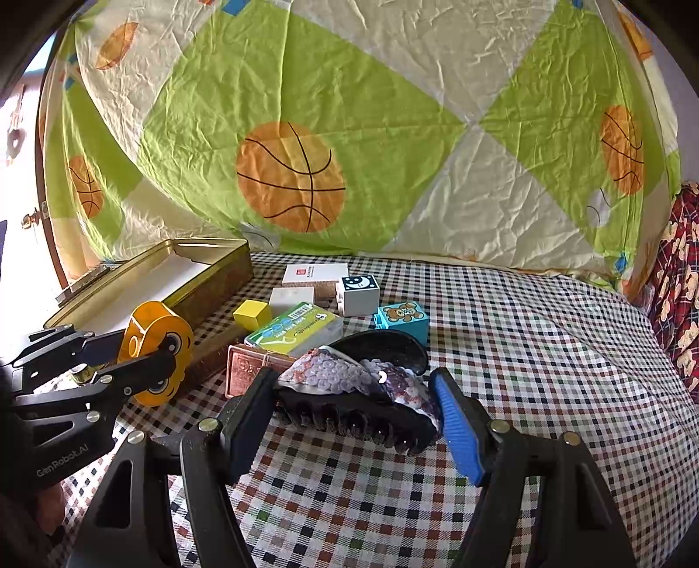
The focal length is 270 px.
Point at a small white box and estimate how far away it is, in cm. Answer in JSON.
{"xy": [358, 292], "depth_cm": 26.8}
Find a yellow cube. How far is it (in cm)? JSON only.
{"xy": [253, 314], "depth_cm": 23.5}
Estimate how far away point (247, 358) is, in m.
0.170
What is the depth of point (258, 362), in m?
0.169
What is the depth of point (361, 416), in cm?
9.6
